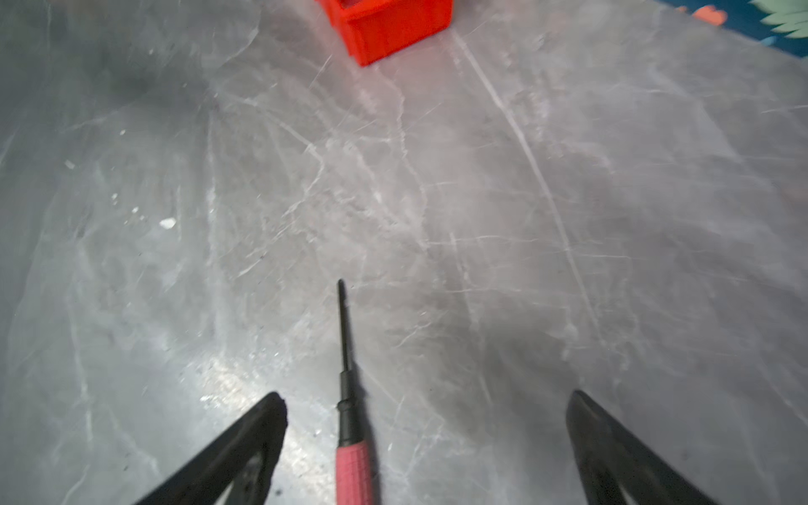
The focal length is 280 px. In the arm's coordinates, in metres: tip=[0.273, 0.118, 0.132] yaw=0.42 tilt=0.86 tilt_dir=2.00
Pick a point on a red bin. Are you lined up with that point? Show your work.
Red bin: pixel (380, 27)
Spot straight below the gripper: (414, 391)
Gap right in the image ≈ -0.036 m
Gap up in the image ≈ 0.302 m
Image right, in the arm's axes = (cos(yaw), sin(yaw)) = (cos(0.42), sin(0.42)) = (0.913, 0.408)
Image up, in the arm's axes = (-sin(yaw), cos(yaw)) = (-0.408, 0.913)
Move = gap right × image right + gap up × image up = -0.036 × (0.913, 0.408) + 0.302 × (-0.408, 0.913) = (-0.156, 0.261) m
New position = tip + move = (0.273, 0.118) + (-0.156, 0.261) = (0.117, 0.379) m
Length of the move = √((-0.156)² + 0.261²) = 0.304 m
Lined up (within 0.02 m)? 0.304 ≥ 0.02, so no
